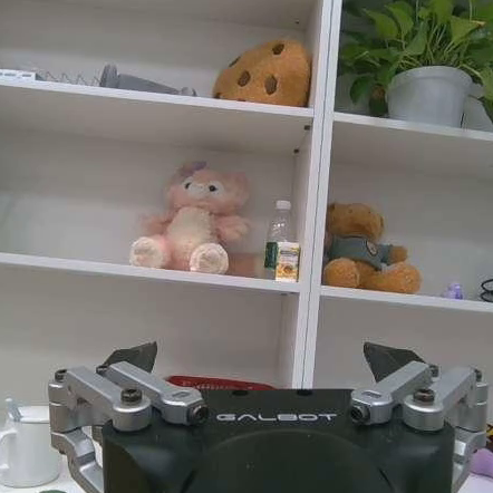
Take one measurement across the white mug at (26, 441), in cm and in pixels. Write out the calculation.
Real size ≈ 11.2 cm
Opposite edges: (26, 406), (26, 486)
Size in the image = 486 − 406 = 80 px
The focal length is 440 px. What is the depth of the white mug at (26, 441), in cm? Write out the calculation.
Depth = focal length × real size / size in the image = 440 × 11.2 / 80 = 61.6 cm
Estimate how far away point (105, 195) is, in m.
1.06
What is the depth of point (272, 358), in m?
1.04
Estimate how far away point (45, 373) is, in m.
1.00
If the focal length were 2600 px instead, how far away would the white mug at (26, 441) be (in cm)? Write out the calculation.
Depth = focal length × real size / size in the image = 2600 × 11.2 / 80 = 364.0 cm
